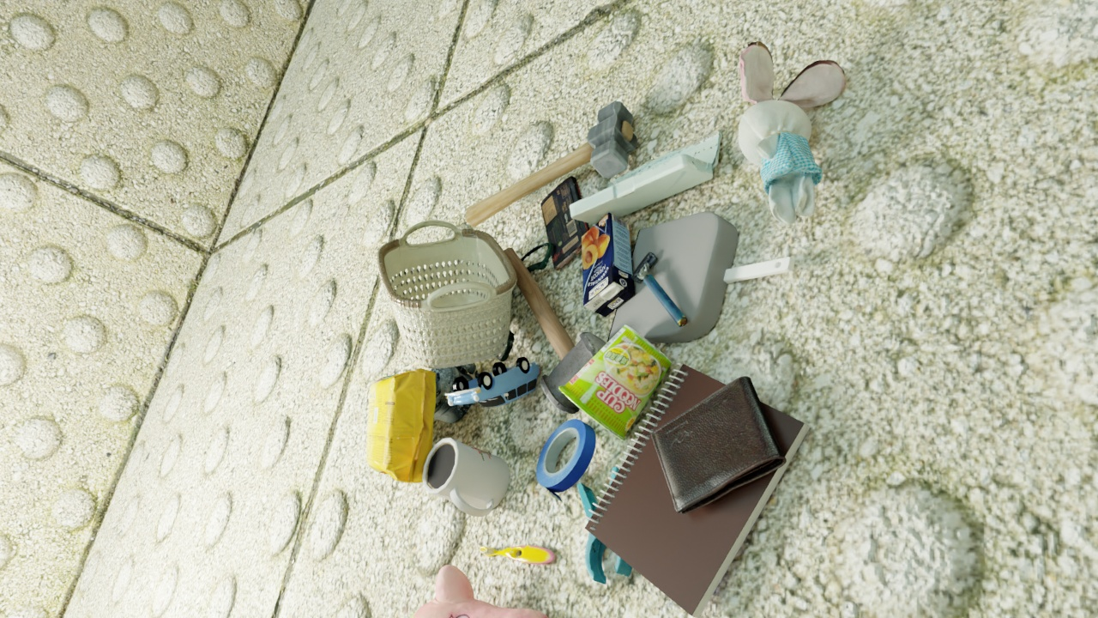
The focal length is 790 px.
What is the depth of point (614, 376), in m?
0.864
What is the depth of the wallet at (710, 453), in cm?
77.7
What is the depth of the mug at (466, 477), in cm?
103.8
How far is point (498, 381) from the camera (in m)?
1.024
